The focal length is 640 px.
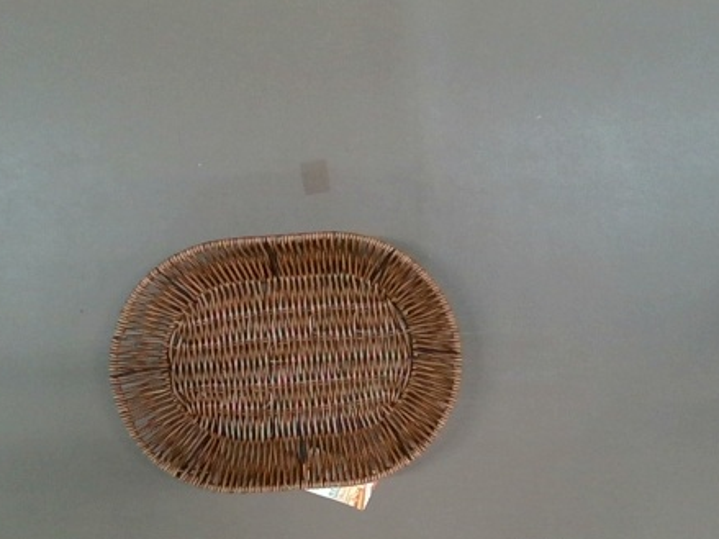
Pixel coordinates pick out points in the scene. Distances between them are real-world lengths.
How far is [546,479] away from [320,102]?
0.402 meters

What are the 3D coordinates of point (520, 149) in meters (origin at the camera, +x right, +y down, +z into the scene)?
(0.143, -0.105, 0.571)

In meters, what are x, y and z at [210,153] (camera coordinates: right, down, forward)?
(-0.130, -0.101, 0.569)

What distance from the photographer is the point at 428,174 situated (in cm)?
57.1

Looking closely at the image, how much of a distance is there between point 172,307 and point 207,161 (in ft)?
0.431

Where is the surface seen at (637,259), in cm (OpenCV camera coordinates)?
(25.4, -0.9, 57.6)

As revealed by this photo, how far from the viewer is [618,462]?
0.581m

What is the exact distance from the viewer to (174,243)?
57.3 cm

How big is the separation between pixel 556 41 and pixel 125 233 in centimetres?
41.4

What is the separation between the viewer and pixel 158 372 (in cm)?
56.3

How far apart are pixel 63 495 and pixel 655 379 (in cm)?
56.3

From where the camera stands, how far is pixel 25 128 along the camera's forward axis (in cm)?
56.7

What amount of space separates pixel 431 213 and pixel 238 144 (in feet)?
0.592

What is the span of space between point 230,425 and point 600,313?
0.353 meters

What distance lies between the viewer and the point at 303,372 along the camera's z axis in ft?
1.867

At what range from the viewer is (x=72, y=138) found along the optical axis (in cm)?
56.8

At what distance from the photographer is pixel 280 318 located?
1.866 feet

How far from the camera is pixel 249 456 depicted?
1.841ft
